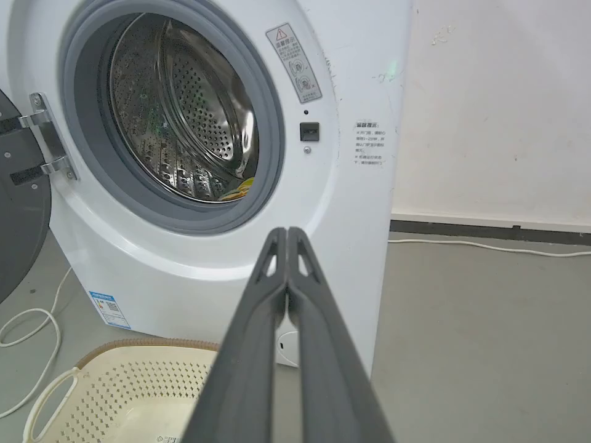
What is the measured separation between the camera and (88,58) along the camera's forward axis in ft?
1.274

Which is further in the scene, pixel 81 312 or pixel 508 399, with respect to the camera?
pixel 81 312

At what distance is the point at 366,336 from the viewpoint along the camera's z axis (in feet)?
1.579

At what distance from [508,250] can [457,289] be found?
0.753ft

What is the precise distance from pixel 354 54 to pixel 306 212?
19.5cm

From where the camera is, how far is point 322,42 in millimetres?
282

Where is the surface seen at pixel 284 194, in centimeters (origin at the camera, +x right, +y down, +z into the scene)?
(-1.5, -3.7, 40.3)

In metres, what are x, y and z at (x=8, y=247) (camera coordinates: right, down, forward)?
(-0.441, 0.040, 0.428)

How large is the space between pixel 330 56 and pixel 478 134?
64.8cm

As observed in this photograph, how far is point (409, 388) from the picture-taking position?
56.9 cm

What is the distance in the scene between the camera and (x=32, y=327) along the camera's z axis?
2.417 ft

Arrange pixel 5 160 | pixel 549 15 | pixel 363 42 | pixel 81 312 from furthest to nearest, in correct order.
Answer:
pixel 81 312 → pixel 549 15 → pixel 5 160 → pixel 363 42

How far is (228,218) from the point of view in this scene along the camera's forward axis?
446 mm

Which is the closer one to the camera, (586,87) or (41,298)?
(586,87)

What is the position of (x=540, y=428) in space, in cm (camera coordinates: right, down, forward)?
(40.7, 34.4, 49.8)

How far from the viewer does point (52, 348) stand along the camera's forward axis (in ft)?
2.207

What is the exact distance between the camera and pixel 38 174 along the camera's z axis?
0.435 metres

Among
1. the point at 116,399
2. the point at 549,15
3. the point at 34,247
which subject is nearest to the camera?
the point at 34,247

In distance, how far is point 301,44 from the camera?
30.3 cm

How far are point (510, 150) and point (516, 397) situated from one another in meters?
0.564

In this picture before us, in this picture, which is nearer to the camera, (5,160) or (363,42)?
(363,42)

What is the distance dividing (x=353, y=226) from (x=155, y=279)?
37.9cm

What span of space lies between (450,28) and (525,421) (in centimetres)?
78.3
